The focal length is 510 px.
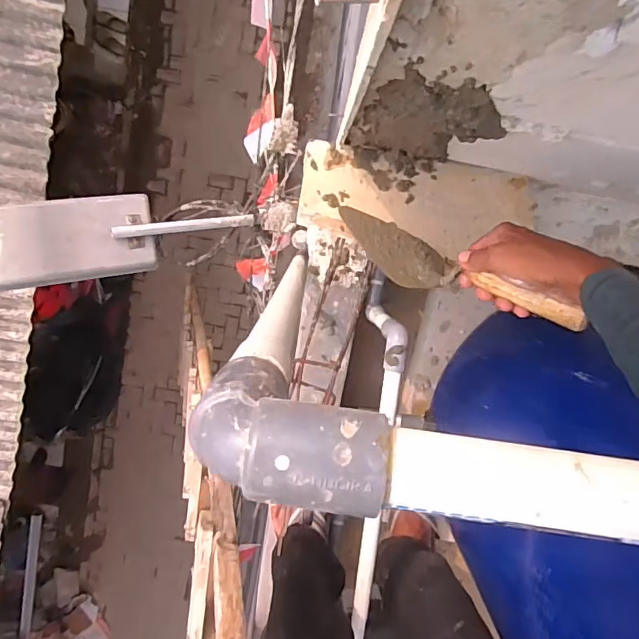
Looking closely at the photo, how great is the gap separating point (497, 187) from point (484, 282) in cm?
25.0

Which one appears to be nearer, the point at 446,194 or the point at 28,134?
the point at 446,194

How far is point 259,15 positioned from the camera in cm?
128.8

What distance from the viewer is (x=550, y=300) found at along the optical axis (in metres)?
0.518

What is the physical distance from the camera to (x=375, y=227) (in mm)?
657

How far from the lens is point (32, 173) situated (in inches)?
63.05

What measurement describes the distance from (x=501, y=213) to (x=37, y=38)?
1541 millimetres

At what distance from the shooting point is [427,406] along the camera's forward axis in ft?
3.537

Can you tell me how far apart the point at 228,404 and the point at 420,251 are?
503mm

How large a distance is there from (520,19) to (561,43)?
3.2 cm

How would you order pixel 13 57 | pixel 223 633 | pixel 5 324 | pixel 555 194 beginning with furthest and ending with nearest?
1. pixel 5 324
2. pixel 13 57
3. pixel 223 633
4. pixel 555 194

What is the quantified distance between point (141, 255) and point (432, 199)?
51.6 cm

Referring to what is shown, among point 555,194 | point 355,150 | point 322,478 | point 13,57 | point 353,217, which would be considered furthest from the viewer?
point 13,57

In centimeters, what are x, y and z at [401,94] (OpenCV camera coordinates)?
(7.4, -20.3, 46.1)

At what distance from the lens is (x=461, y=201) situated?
72.8 cm

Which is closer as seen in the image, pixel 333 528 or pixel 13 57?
pixel 333 528

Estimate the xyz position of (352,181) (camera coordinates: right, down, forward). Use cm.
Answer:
(4.5, -18.9, 70.4)

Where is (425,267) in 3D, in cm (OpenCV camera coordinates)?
(12.5, -6.2, 61.4)

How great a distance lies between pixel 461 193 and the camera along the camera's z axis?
0.733m

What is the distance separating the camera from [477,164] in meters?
0.777

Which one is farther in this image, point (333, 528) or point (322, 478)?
point (333, 528)

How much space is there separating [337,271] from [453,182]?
255 millimetres

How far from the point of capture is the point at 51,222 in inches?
32.88
